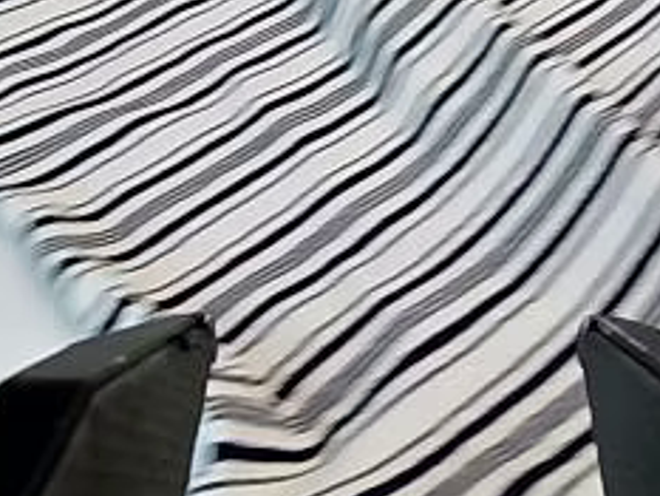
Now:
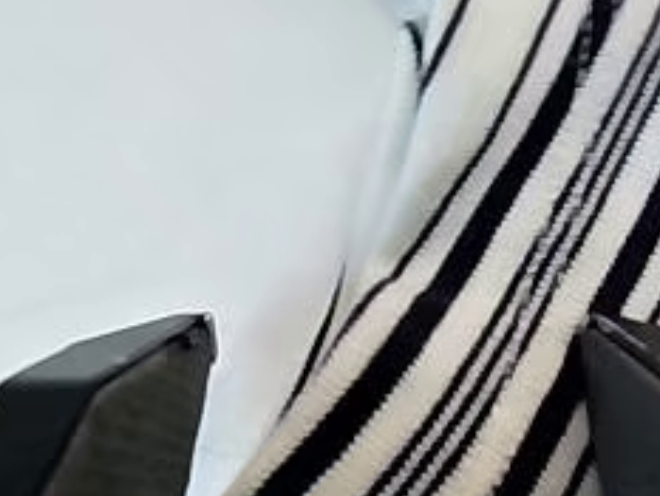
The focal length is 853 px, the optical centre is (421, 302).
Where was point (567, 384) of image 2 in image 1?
moved
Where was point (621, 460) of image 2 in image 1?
on the gripper
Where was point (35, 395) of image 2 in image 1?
on the gripper
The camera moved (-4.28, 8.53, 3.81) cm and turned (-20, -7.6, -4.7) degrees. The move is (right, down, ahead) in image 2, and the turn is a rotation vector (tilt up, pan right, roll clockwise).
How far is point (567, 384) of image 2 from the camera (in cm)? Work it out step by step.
In image 1: it moved, so can't triangulate
Depth by eye ≈ 9.9 cm
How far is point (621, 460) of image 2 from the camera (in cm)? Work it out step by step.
In image 1: it moves with the camera, so can't triangulate
Depth by eye ≈ 7.8 cm
